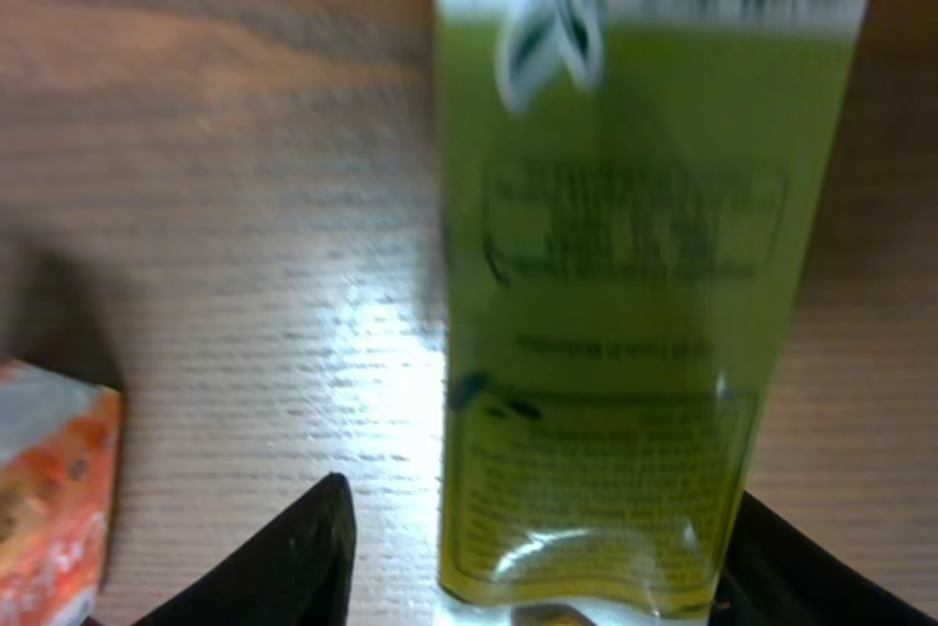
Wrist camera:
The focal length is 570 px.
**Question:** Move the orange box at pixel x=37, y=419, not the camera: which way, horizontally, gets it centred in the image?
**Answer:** right

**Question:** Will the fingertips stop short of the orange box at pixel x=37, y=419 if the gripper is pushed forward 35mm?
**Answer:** No.

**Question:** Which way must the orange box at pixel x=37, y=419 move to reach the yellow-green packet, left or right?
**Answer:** right

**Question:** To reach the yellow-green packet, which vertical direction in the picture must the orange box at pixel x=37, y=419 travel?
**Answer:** up

